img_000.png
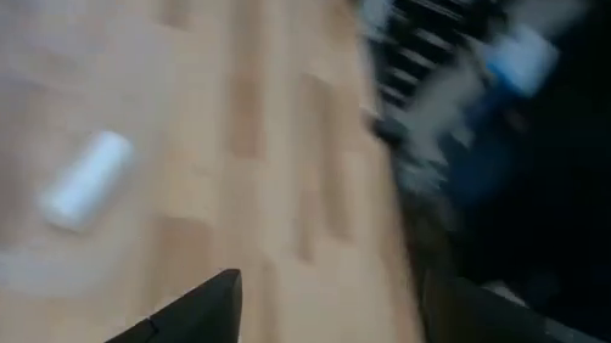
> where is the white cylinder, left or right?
left
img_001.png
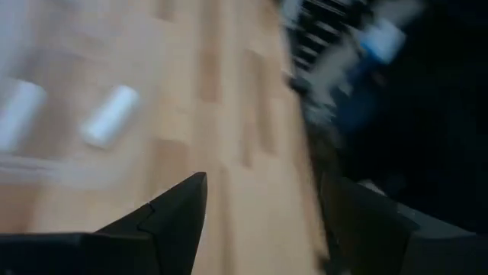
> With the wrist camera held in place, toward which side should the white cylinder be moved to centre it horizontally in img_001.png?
right
